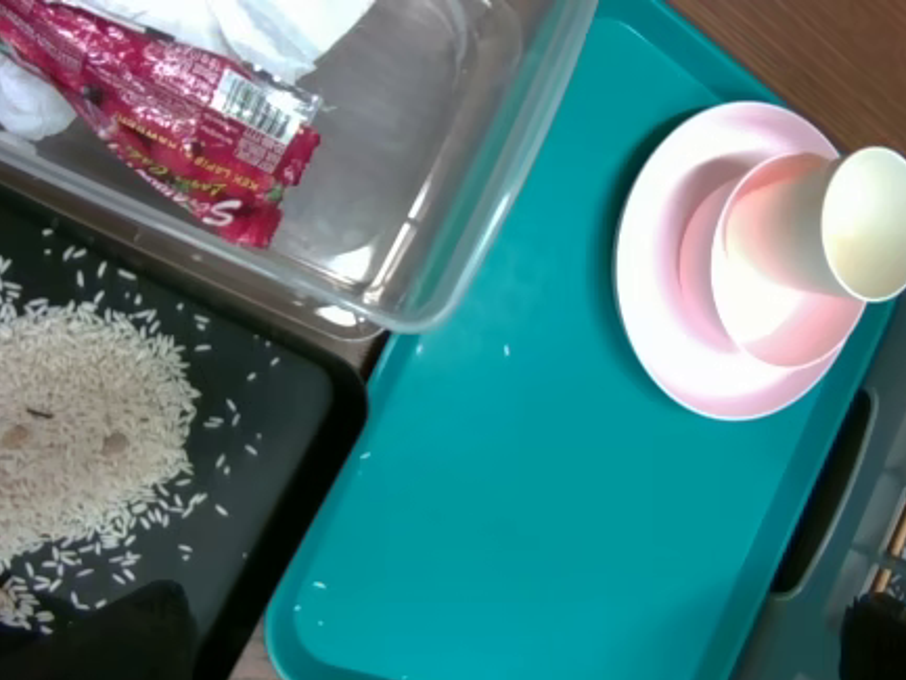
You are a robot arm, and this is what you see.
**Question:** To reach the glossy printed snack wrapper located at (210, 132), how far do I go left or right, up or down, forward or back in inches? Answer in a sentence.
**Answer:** Getting the fingertips onto the glossy printed snack wrapper located at (210, 132) requires moving 4.9 inches left, 1.6 inches up and 8.5 inches forward.

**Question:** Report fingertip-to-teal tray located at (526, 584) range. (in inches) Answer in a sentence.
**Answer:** Right now, the teal tray located at (526, 584) is 12.5 inches from the gripper tips.

